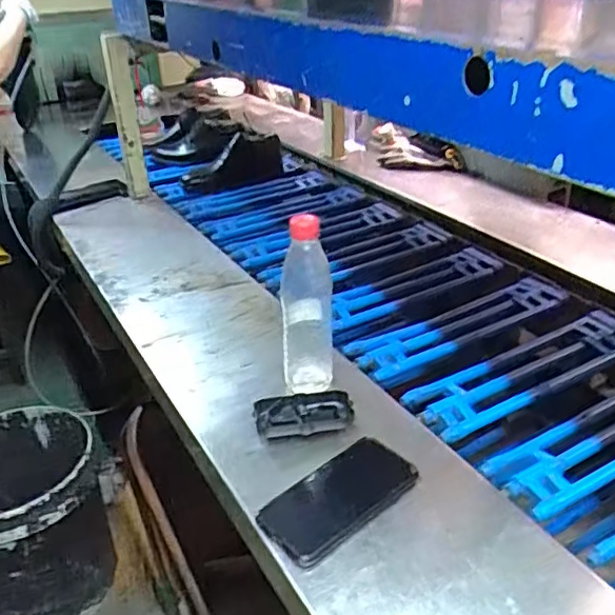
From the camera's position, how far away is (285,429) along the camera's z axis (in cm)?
69.7

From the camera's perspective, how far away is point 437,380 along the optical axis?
0.869 metres

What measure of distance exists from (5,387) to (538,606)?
2.057 meters

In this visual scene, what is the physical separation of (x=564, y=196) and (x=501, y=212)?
0.607 ft

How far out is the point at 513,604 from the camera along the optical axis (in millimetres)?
523

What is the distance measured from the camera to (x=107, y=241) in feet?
3.963

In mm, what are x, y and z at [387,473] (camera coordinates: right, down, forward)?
(83, 174, 646)

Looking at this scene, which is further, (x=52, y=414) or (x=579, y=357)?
(x=52, y=414)

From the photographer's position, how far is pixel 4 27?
6.011 feet

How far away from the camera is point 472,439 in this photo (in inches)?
30.27

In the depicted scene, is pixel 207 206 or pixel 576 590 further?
pixel 207 206

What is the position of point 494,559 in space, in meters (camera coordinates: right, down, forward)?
(0.172, 0.232, 0.566)

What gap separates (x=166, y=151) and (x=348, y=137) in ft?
1.761

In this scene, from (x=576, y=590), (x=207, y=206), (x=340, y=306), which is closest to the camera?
(x=576, y=590)

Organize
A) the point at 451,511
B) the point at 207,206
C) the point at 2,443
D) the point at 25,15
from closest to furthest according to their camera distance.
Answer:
the point at 451,511 < the point at 2,443 < the point at 207,206 < the point at 25,15

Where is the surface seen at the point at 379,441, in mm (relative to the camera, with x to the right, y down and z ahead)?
(80, 149, 683)

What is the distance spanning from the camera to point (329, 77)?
26.80 inches

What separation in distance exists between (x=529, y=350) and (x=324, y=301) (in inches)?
14.16

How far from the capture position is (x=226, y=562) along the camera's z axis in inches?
53.60

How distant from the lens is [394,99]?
58.0cm

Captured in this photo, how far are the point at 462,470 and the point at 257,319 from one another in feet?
1.335

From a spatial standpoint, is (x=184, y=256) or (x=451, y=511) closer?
(x=451, y=511)

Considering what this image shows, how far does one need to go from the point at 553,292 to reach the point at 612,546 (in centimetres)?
54.1
